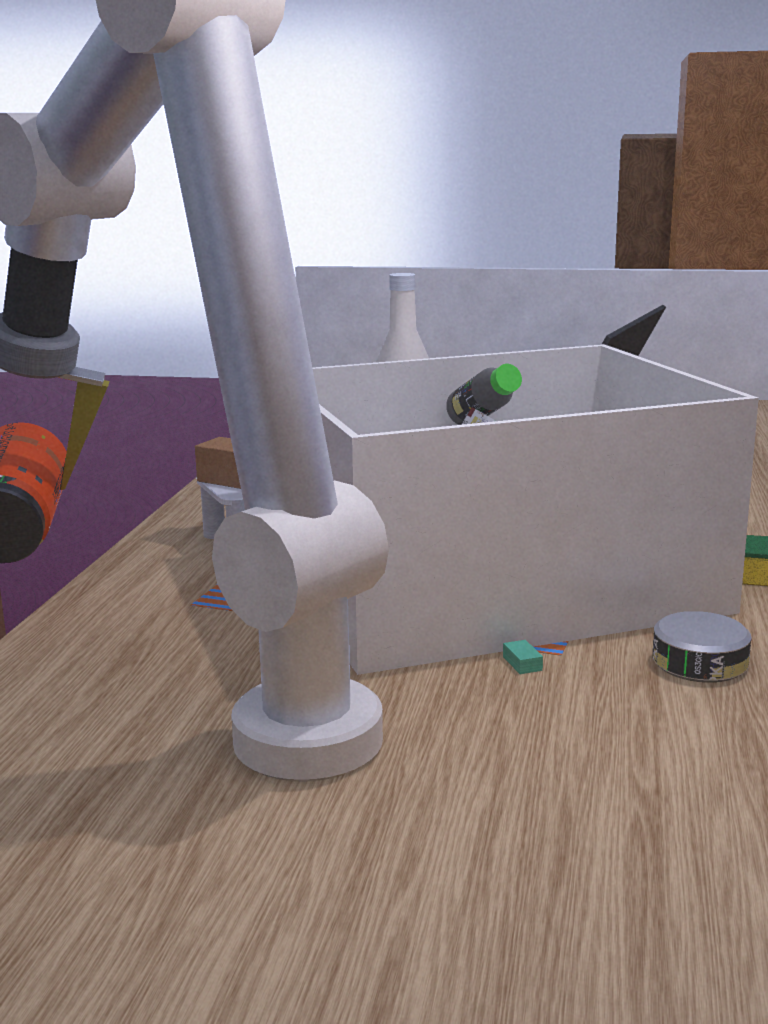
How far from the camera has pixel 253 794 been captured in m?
0.874

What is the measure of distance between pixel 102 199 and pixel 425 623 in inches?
18.25

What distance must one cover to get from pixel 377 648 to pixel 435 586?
0.076m

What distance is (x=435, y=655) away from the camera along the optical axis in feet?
3.541

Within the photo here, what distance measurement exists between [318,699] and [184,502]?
0.705 metres

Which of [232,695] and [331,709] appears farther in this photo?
[232,695]

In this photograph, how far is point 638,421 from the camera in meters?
1.074

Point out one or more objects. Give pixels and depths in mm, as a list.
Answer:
- can (701, 646): 1026 mm

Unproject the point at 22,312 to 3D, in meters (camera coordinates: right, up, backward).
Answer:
(-0.317, 0.175, -1.032)

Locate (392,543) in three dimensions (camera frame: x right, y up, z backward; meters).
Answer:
(0.007, -0.028, -1.031)

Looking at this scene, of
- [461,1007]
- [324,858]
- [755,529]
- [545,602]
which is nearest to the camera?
[461,1007]

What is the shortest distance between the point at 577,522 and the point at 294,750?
362mm

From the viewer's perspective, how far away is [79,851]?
809 millimetres

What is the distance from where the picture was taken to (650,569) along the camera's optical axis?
3.699 feet

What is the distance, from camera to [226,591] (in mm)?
884

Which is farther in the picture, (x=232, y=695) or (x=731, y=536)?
(x=731, y=536)

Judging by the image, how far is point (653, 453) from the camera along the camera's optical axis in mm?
1090

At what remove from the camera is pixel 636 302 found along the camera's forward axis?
80.64 inches
